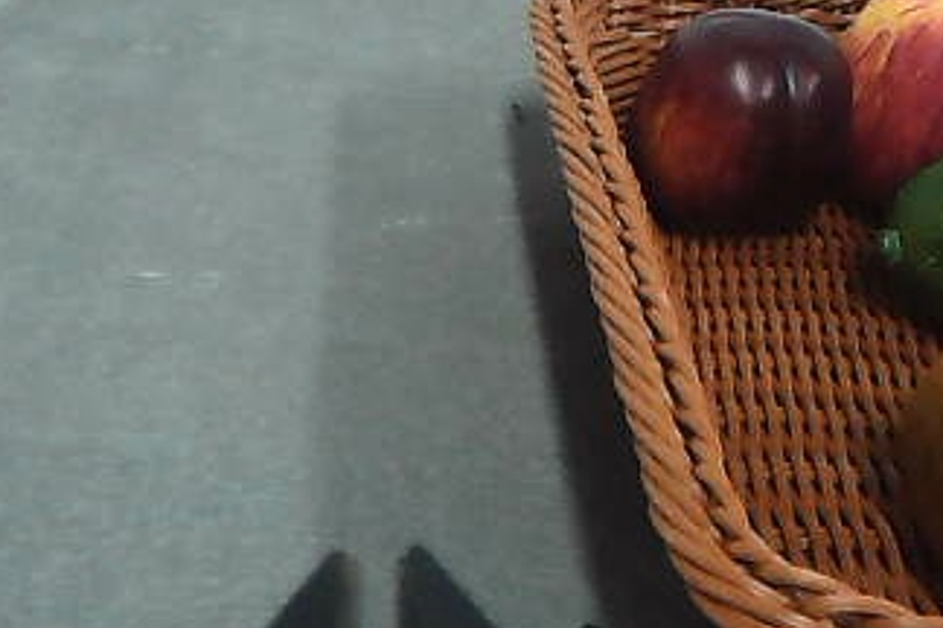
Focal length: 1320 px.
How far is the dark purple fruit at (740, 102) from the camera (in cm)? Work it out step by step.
Actual size ~ 6.4 cm
Edge pixels: (740, 10), (740, 231)
Apparent size = 231 - 10 = 221 px
Distance from the camera = focal length * actual size / apparent size = 1320 * 6.4 / 221 = 38.2 cm
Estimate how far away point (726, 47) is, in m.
0.37
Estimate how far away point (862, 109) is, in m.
0.39
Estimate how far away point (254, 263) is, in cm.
38.2
